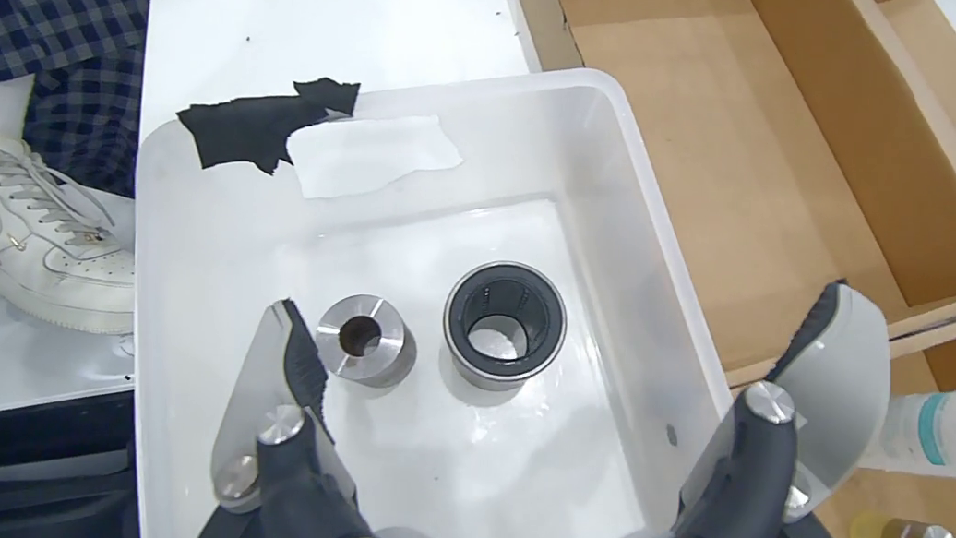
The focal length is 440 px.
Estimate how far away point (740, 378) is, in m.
0.194
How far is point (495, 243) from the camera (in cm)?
26.9
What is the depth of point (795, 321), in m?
0.276
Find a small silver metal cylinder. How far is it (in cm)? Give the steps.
Location: (364, 339)
Endpoints: (353, 380), (380, 298)
Apparent size = √((380 − 353)² + (380 − 298)²) = 86 px
Physical size ≈ 3.7 cm
Depth = focal length × physical size ÷ apparent size = 440 × 3.7 ÷ 86 = 18.9 cm
